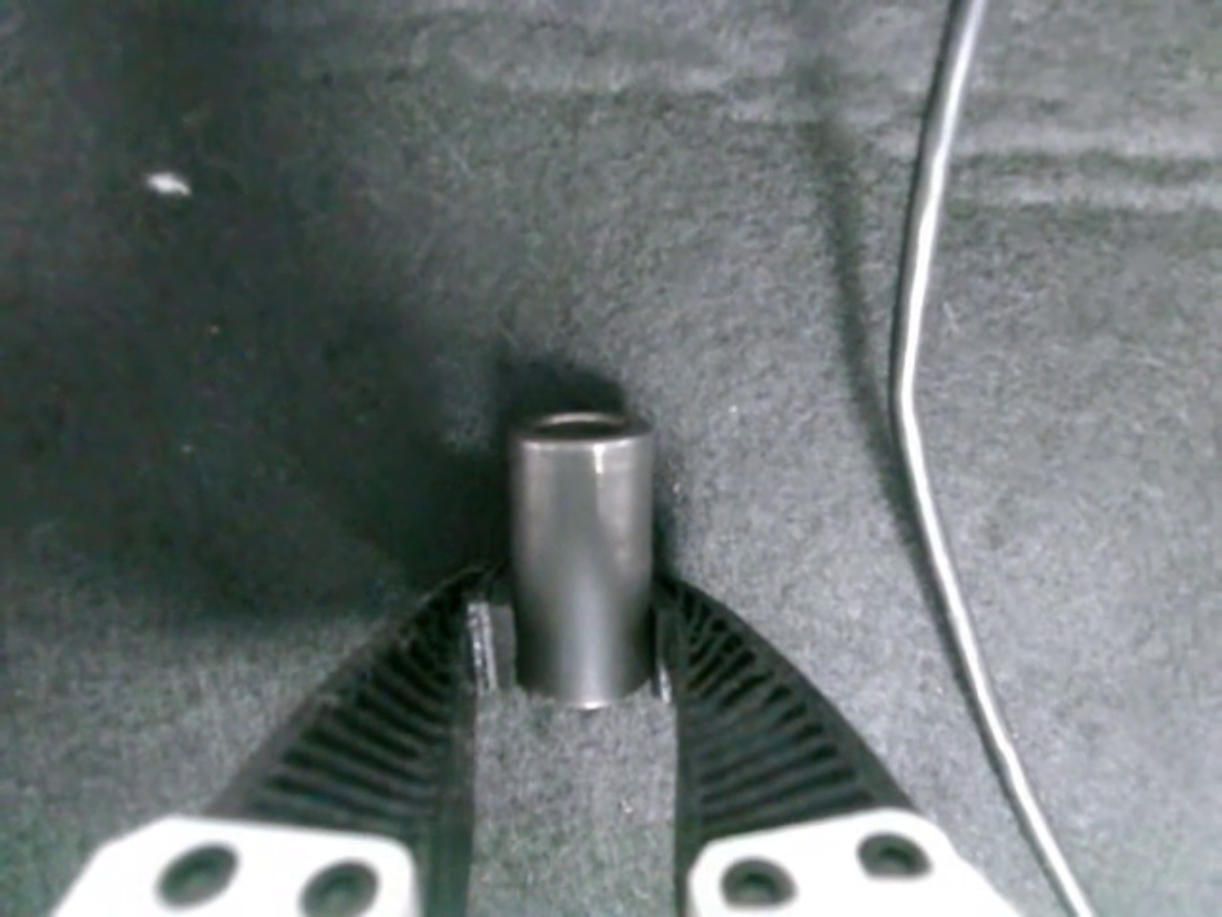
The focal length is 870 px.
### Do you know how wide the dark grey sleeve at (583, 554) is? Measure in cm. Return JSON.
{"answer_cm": 1.8}

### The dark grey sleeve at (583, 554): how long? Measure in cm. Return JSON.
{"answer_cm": 3.8}

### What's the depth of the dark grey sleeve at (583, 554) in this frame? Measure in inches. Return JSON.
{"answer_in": 4.2}

